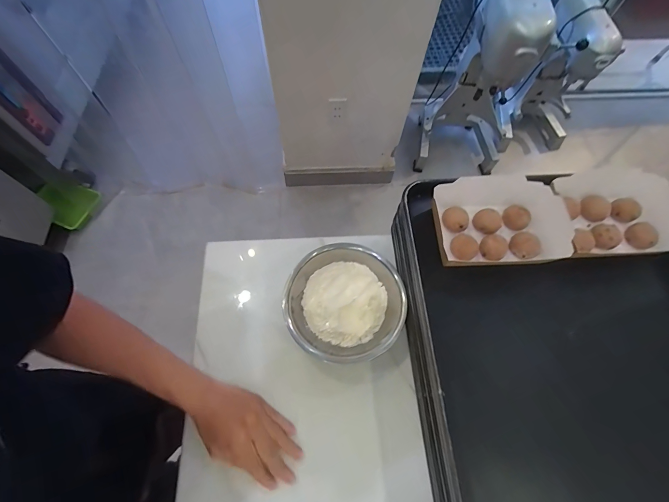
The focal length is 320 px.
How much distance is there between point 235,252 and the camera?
56.4 centimetres

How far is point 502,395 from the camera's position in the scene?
514 millimetres

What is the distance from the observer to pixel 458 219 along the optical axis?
473mm

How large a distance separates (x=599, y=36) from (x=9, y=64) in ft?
7.753

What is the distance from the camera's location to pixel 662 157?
6.400 feet

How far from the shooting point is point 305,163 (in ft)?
5.164

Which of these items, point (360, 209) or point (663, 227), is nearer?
point (663, 227)

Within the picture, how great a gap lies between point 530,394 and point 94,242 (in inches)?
74.66

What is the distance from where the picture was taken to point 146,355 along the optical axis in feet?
1.369

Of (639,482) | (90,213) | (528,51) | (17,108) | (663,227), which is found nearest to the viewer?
(639,482)

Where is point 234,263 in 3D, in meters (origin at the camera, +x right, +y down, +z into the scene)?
(-0.176, 0.023, 0.560)

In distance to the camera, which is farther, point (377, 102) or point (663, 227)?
point (377, 102)

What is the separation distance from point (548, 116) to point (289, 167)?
1.450 m

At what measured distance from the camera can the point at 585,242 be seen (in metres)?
0.469

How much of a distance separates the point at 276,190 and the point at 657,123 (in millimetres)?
2265

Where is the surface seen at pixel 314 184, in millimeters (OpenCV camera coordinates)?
(-102, -350, 1665)

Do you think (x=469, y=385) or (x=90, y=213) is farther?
(x=90, y=213)

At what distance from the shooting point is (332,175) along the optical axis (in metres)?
1.605

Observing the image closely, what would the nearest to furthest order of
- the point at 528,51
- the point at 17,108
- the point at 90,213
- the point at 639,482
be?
the point at 639,482
the point at 528,51
the point at 17,108
the point at 90,213

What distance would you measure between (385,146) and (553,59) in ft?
3.085

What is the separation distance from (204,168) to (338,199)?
0.750m

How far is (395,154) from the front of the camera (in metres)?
1.585

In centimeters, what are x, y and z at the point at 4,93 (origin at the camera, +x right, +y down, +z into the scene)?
(-136.8, -65.3, 132.1)
